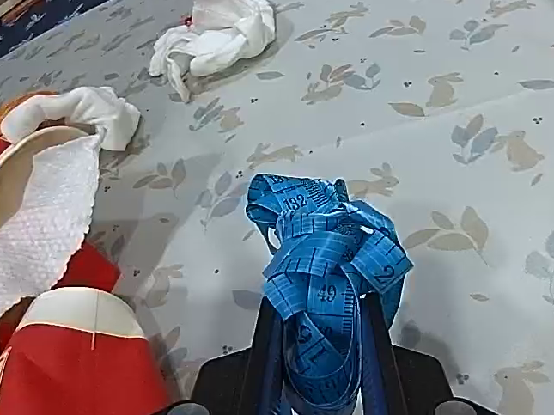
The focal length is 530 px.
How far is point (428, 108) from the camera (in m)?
0.25
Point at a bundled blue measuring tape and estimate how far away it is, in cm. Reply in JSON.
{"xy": [335, 251], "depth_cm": 11.7}
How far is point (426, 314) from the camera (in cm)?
18.5
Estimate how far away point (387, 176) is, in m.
0.23
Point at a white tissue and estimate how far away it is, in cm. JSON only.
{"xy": [230, 26], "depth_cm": 34.5}
